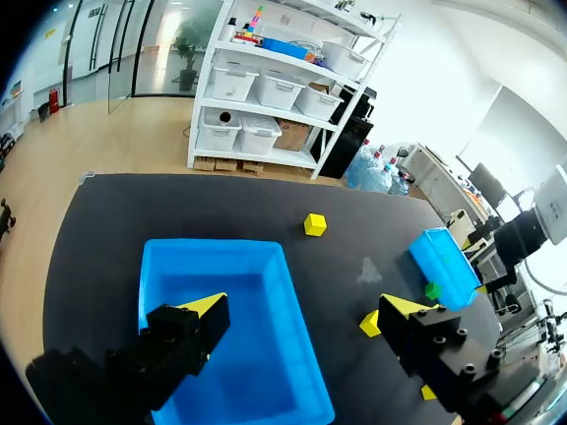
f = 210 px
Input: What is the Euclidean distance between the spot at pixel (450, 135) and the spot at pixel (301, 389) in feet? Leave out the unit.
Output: 13
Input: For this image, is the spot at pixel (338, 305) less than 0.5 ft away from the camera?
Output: No
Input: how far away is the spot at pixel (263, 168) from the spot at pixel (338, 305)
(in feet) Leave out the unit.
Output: 5
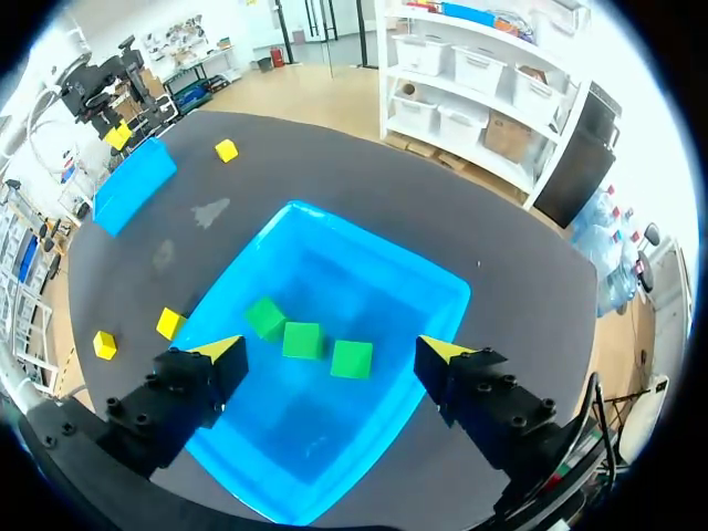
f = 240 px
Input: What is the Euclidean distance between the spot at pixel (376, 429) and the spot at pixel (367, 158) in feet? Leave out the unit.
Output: 1
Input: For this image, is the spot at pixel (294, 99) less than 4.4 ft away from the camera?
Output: No
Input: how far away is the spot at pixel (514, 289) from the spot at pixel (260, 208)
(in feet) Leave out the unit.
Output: 1
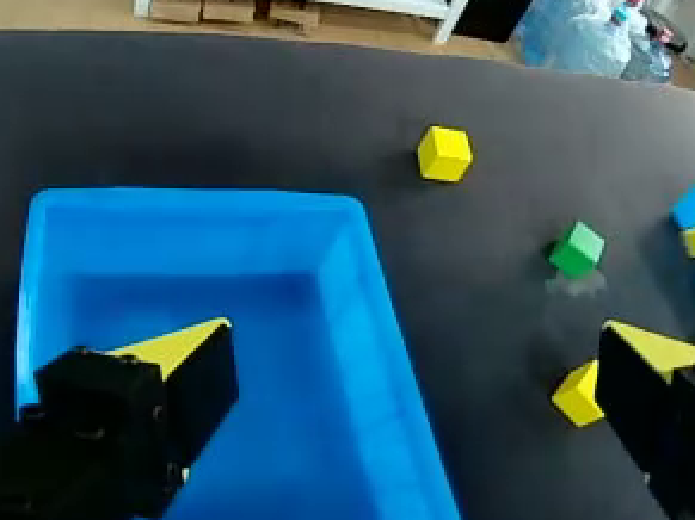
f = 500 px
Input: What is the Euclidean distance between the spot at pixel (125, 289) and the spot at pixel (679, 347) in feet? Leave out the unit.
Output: 1
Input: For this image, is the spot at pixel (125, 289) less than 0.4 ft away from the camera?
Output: No
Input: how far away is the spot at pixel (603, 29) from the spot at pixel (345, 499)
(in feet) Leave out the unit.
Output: 6
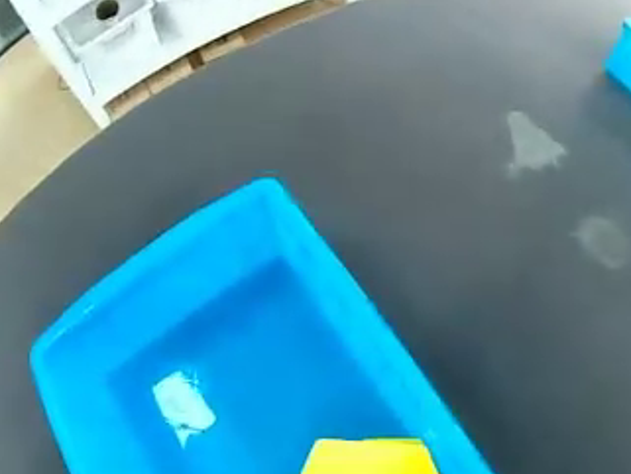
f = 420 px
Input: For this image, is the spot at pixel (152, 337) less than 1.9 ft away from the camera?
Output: Yes
